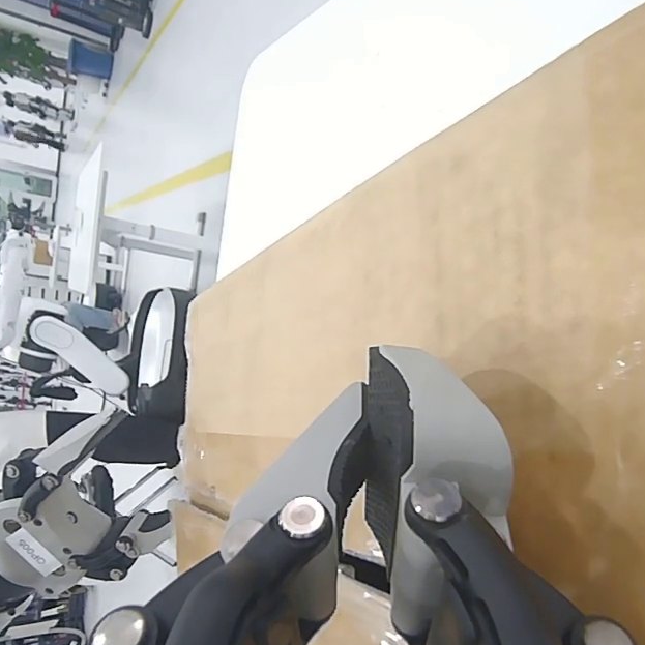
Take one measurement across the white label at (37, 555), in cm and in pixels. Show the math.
Real size ≈ 3.5 cm
Edges: (14, 532), (53, 571)
Size in pixels = sqrt((53 - 14)^2 + (571 - 532)^2) = 55 px
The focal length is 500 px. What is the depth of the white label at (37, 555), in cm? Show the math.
Distance from the camera = focal length * real size / size in pixels = 500 * 3.5 / 55 = 31.8 cm
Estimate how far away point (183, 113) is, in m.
3.16
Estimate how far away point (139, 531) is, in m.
0.35
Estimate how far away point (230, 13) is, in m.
2.60
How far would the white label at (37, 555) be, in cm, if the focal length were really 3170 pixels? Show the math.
Distance from the camera = focal length * real size / size in pixels = 3170 * 3.5 / 55 = 201.7 cm
